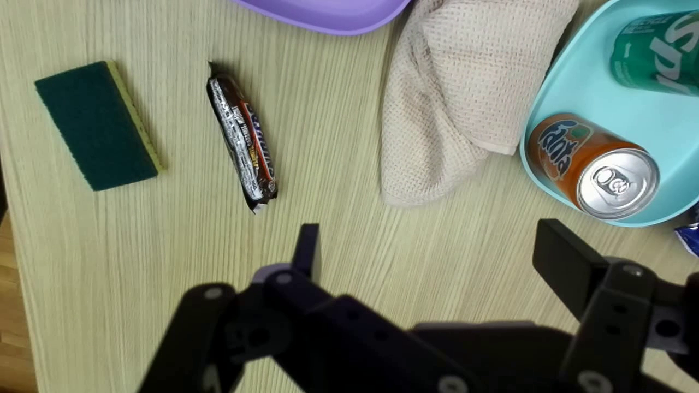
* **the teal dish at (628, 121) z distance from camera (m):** 0.359
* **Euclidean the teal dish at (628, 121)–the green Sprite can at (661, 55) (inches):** 3.9
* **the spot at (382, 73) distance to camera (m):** 0.355
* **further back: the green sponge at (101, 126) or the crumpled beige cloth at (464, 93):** green sponge
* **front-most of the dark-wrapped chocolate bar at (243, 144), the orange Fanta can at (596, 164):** orange Fanta can
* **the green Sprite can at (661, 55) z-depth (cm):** 27.4
